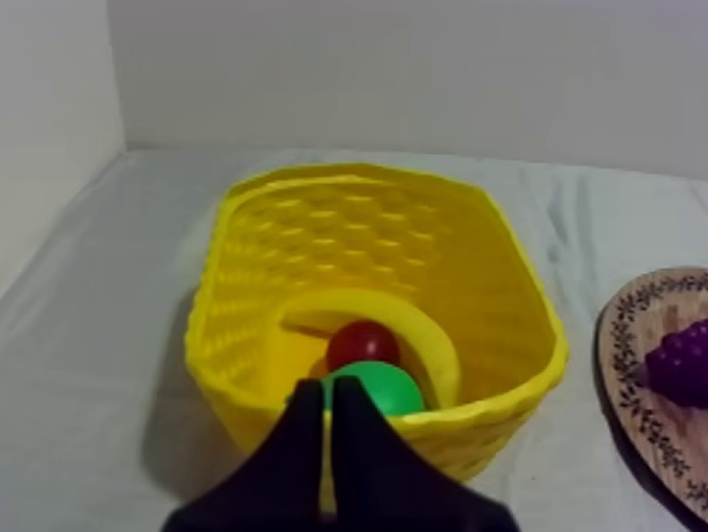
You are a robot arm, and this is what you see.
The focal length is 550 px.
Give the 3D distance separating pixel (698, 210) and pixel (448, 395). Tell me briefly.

49.3 centimeters or so.

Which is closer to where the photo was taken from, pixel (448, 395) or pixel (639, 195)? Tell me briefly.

Pixel (448, 395) is closest.

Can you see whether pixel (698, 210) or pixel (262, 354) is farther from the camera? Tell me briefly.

Probably pixel (698, 210).

